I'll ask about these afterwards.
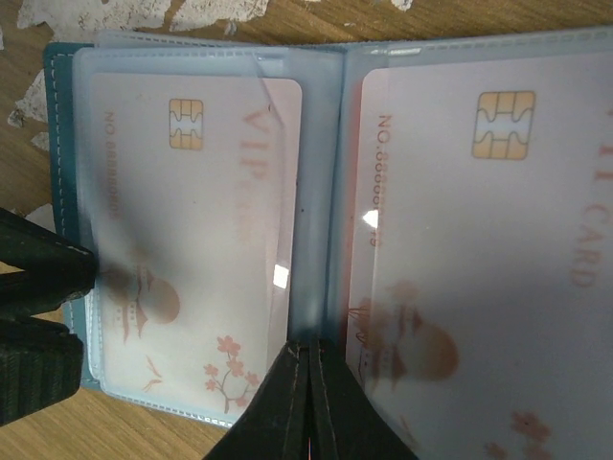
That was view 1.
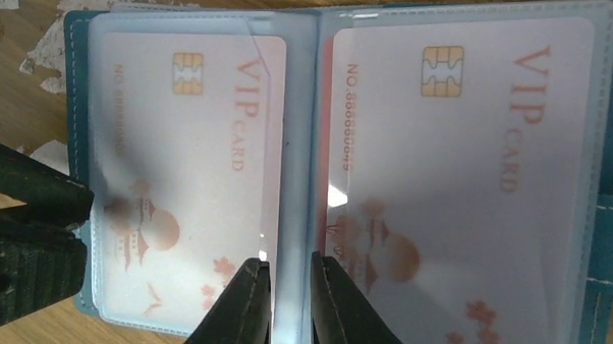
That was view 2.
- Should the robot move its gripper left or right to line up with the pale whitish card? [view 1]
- Left
